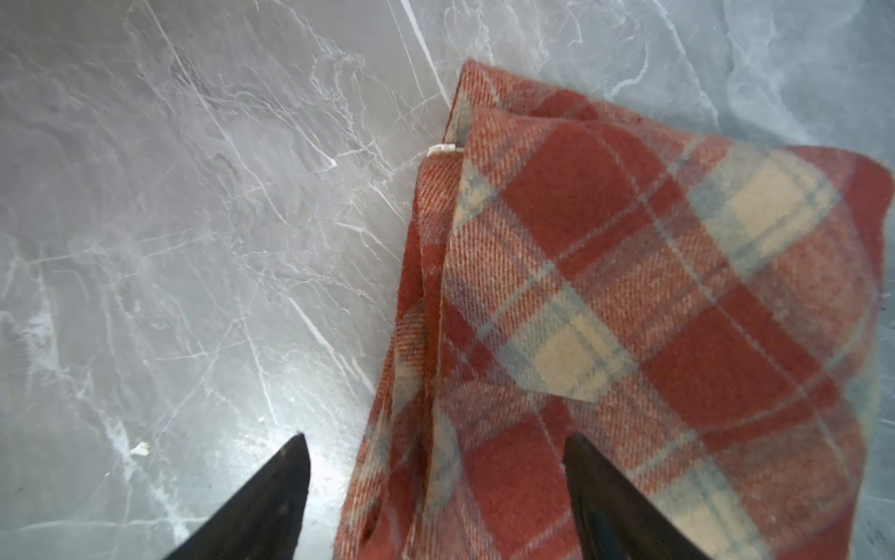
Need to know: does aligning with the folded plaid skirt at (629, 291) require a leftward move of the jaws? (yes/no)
no
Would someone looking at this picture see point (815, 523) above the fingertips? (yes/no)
no
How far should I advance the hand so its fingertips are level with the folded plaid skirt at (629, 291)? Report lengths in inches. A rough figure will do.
2 in
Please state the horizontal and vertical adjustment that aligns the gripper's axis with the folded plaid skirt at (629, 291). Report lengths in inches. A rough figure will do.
right: 3 in and up: 1 in
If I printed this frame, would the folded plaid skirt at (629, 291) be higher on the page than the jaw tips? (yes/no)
yes
